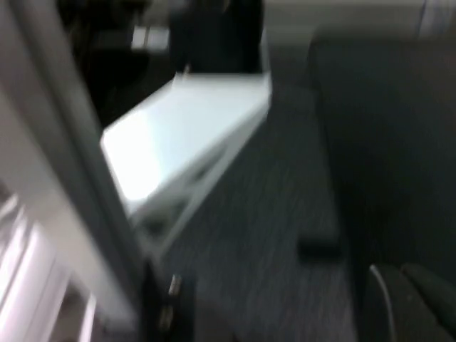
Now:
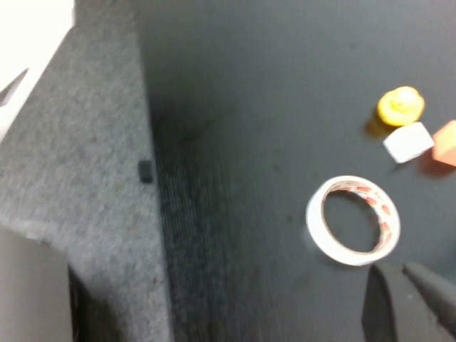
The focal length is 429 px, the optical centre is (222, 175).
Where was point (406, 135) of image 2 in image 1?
out of view
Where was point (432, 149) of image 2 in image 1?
out of view
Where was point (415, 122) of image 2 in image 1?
out of view
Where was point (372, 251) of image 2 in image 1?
out of view
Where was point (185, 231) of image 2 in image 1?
hidden
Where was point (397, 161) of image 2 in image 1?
out of view
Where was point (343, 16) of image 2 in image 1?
out of view
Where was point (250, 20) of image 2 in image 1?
[438, 85]
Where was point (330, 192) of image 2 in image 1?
out of view
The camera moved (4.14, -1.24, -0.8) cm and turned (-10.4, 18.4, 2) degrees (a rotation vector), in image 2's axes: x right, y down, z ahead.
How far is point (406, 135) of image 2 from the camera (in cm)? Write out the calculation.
Same point in image 1: out of view, so can't triangulate
Depth ≈ 49.4 cm
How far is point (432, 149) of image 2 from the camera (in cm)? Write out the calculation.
Same point in image 1: out of view, so can't triangulate
Depth ≈ 51.3 cm
